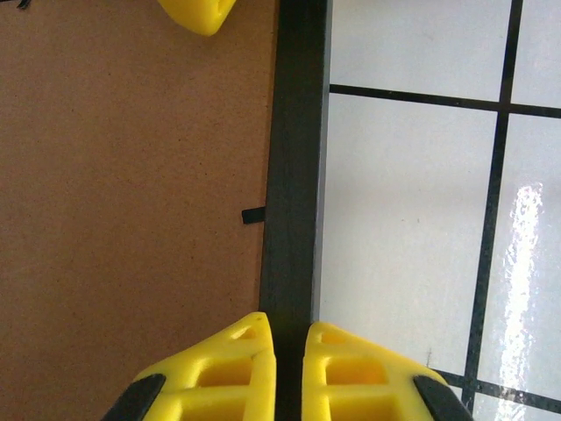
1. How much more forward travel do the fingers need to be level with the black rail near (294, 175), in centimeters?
Approximately 3 cm.
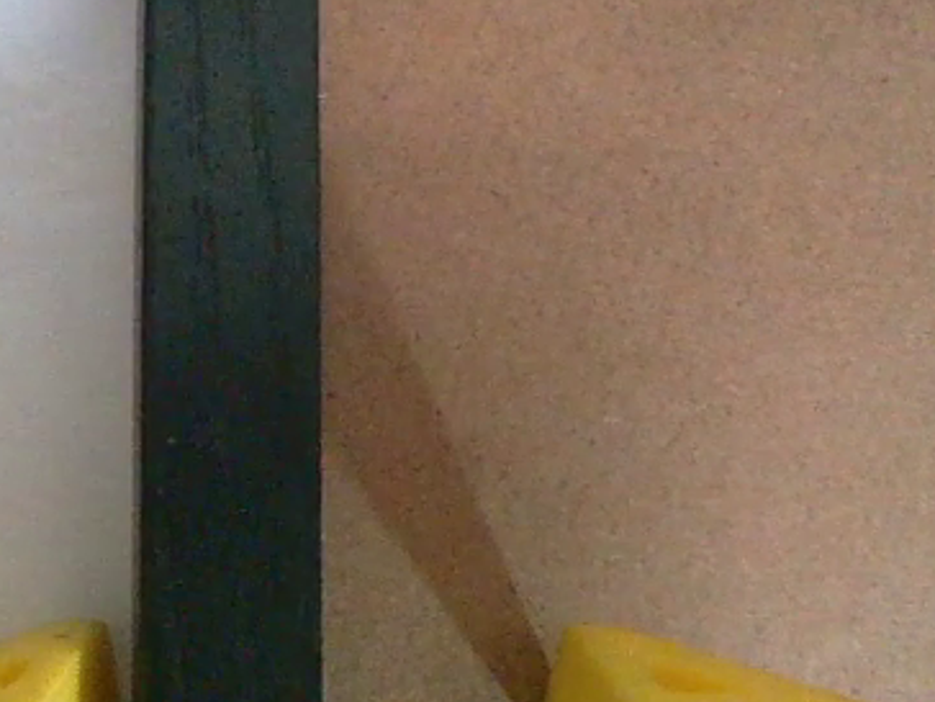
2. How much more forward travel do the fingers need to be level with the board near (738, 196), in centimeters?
Approximately 3 cm.
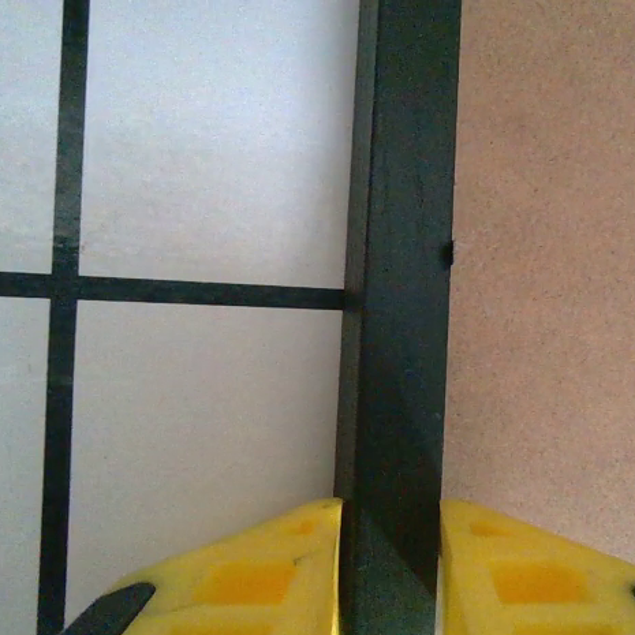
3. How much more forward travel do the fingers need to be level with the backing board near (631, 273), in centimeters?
Approximately 4 cm.
